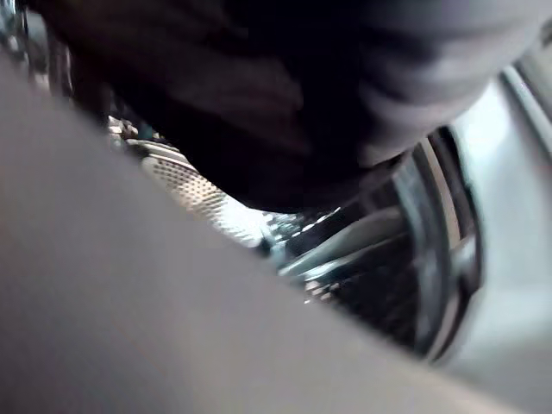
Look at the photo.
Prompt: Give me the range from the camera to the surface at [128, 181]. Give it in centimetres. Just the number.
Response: 6.3

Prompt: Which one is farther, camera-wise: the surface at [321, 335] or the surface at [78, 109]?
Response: surface at [78, 109]

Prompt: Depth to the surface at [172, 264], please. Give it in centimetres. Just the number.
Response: 4.9

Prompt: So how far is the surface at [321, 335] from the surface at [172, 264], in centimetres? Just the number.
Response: 3.1

